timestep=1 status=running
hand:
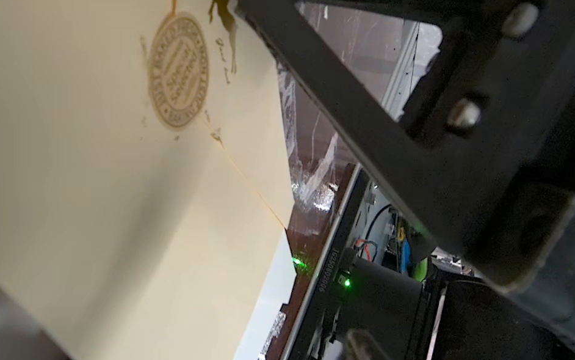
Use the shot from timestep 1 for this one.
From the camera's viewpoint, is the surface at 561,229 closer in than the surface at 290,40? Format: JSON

{"estimate": true}

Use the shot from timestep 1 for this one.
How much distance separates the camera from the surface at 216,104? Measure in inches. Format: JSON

{"estimate_in": 4.7}

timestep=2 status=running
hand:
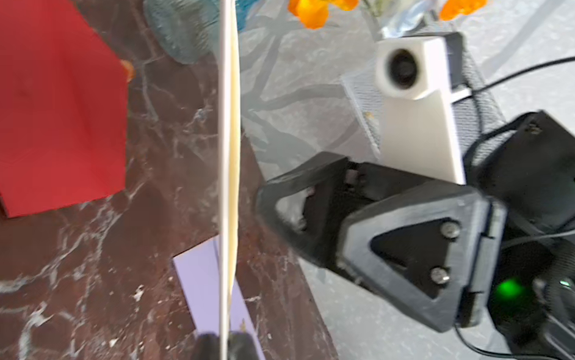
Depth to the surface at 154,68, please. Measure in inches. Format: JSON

{"estimate_in": 21.5}

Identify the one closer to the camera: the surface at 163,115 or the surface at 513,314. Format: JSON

{"estimate": "surface at 513,314"}

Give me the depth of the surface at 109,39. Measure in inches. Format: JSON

{"estimate_in": 18.6}

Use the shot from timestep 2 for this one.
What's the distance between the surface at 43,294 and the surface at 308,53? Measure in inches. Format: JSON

{"estimate_in": 25.3}

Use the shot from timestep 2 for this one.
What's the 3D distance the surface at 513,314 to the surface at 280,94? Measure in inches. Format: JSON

{"estimate_in": 23.6}

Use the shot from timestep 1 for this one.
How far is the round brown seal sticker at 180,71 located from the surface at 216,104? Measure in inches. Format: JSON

{"estimate_in": 0.9}

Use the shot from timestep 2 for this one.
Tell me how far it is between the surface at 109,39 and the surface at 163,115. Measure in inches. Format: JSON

{"estimate_in": 4.5}

